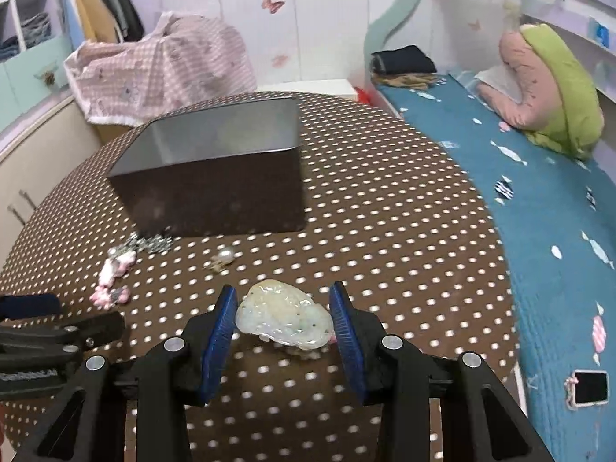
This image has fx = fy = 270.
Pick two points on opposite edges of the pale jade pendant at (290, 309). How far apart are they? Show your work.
Physical size: about 2.7 cm
Edge pixels: (278, 344), (298, 288)
Apparent size = sqrt((298 - 278)^2 + (344 - 288)^2) = 59 px
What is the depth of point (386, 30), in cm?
114.1
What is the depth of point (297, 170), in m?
0.164
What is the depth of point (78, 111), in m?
0.786
